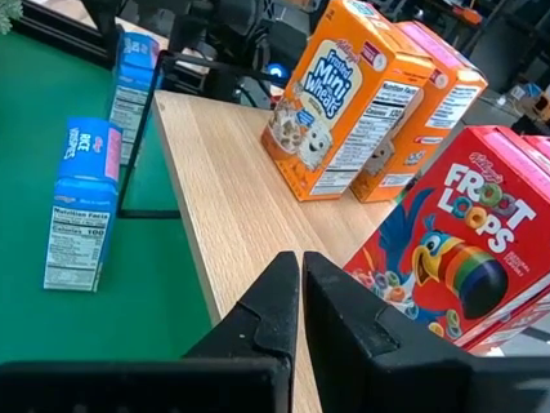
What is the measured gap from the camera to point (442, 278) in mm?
214

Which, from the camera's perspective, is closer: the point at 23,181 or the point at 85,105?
the point at 23,181

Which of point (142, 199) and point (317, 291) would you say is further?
point (142, 199)

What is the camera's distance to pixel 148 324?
350mm

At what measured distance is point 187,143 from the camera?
30.0 centimetres

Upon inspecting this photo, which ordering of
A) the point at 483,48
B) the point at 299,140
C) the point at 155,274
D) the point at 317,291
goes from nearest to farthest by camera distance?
1. the point at 317,291
2. the point at 299,140
3. the point at 155,274
4. the point at 483,48

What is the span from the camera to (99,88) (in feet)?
1.85

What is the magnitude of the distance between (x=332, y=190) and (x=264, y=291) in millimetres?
238

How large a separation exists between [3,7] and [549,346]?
2405mm

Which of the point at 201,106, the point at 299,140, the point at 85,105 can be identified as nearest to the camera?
the point at 299,140

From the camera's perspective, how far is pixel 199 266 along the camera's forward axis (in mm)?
234

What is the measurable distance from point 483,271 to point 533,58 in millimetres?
4689

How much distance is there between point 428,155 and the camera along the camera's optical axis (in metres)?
0.33

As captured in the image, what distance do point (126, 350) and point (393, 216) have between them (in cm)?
23.0

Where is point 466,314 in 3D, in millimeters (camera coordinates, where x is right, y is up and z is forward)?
(93, -52, 205)

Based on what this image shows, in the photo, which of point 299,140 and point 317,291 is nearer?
point 317,291

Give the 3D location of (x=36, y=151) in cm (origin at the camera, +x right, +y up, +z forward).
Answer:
(-25.0, 5.7, 43.3)

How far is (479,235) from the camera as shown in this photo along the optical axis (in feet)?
0.65

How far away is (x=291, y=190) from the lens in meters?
0.31

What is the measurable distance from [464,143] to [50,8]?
0.70m

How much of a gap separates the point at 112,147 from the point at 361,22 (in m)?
0.18

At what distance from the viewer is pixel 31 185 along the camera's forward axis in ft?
1.31

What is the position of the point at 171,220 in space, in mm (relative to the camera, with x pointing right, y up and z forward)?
(-110, -14, 447)
